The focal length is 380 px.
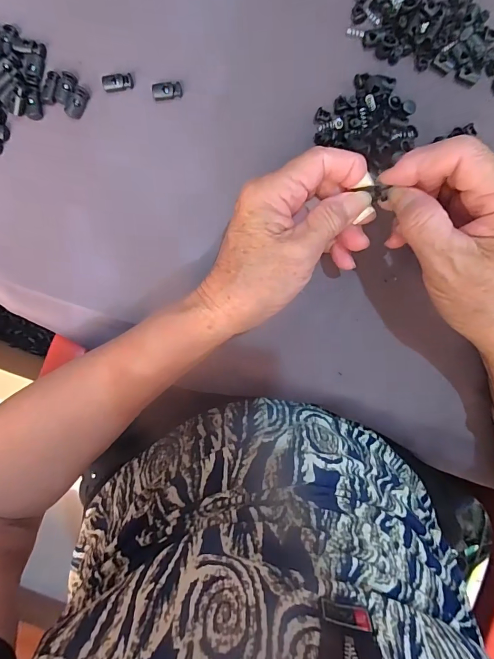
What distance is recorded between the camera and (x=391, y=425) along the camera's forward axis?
0.292 meters

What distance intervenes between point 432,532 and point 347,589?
12.8 cm

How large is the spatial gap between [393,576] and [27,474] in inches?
9.22

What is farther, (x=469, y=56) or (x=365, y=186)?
(x=469, y=56)

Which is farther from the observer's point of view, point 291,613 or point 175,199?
point 175,199

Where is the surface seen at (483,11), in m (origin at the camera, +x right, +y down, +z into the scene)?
(0.168, -0.226, 0.268)

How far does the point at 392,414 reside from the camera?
0.284 m

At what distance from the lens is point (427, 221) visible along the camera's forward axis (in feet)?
0.666

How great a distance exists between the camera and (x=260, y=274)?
0.702 feet

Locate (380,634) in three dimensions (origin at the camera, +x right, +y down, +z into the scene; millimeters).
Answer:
(68, 155, 191)

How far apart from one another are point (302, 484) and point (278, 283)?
0.476 feet

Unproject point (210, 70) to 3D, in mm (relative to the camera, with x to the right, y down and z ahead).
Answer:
(-26, -186, 272)

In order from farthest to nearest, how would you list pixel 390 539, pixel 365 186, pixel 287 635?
pixel 390 539, pixel 365 186, pixel 287 635

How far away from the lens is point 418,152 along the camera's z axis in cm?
20.5

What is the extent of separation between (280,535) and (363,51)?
338 millimetres

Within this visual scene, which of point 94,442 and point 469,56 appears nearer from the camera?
point 94,442

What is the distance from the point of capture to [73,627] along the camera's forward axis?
183mm

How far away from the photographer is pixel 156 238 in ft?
0.894

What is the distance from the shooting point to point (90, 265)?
27.8 cm

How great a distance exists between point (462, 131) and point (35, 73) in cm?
30.9

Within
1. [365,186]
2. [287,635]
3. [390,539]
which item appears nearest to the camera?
[287,635]

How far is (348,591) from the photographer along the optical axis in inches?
8.11

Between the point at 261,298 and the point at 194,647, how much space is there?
6.63 inches
